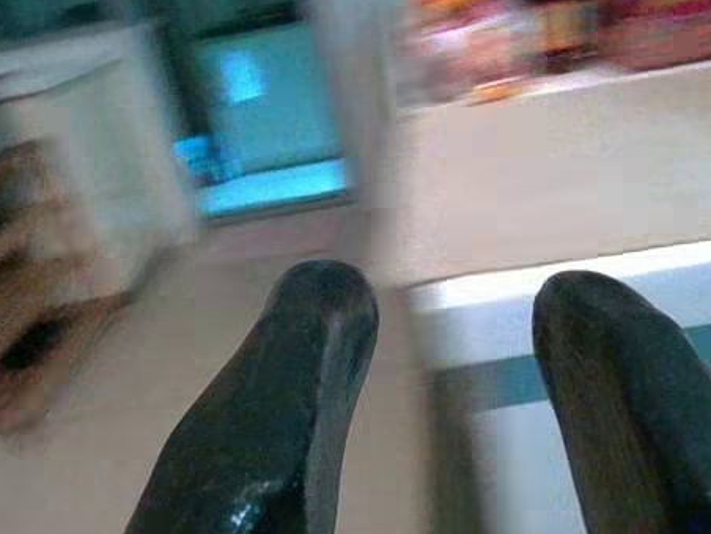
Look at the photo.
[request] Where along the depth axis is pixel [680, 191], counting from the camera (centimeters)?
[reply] 29.8 cm, roughly.
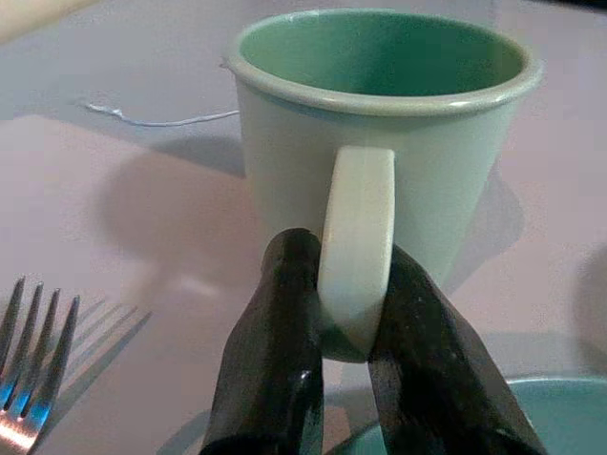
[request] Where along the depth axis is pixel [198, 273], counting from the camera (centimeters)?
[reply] 15.5 cm, roughly.
